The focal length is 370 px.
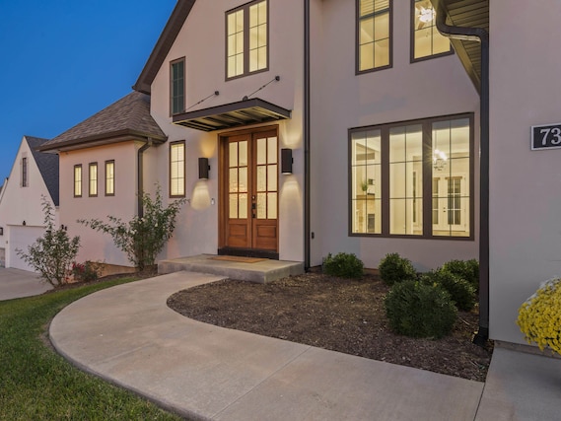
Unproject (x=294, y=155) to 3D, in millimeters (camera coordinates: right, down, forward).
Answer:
(279, -1095, 7257)

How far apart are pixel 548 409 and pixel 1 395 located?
3.71m

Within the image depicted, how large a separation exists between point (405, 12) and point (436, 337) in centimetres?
582

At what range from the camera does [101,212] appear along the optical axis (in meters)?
10.4

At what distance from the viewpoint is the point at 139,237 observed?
885 centimetres

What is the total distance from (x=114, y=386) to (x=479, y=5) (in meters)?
4.90

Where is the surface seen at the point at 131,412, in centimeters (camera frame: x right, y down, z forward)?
(-95, 130, 238)

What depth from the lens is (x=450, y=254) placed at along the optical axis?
6188 millimetres

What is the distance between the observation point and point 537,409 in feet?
7.26

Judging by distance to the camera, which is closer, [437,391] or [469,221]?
[437,391]

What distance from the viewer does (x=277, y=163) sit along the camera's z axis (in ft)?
25.1

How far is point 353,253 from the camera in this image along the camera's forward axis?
7111 millimetres

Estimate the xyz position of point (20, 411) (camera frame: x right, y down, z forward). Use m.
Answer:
(-1.72, 1.33, 2.48)

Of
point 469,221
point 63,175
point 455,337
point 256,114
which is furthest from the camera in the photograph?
point 63,175

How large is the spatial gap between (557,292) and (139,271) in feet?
27.4

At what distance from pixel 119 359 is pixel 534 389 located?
3.19 metres

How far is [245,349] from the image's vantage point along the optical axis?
3.33 metres

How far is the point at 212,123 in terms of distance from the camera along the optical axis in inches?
314

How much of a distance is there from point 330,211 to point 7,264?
59.4 feet

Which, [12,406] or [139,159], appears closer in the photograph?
[12,406]

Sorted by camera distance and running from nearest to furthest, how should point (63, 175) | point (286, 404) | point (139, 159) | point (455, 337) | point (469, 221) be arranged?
point (286, 404), point (455, 337), point (469, 221), point (139, 159), point (63, 175)

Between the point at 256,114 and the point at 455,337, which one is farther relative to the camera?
the point at 256,114

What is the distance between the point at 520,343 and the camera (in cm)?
309
